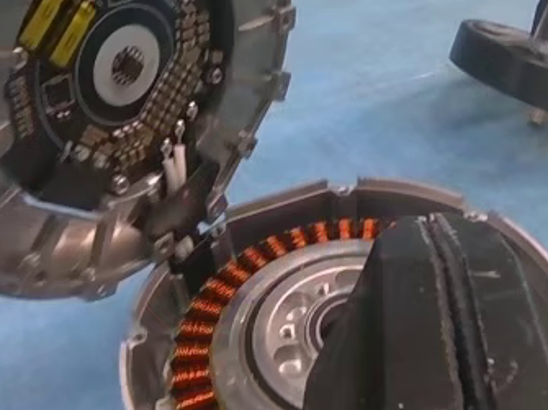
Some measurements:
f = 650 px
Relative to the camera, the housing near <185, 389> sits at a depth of 135 mm.
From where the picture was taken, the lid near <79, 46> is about 115 mm away.
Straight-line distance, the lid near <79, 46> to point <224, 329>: 65 mm.
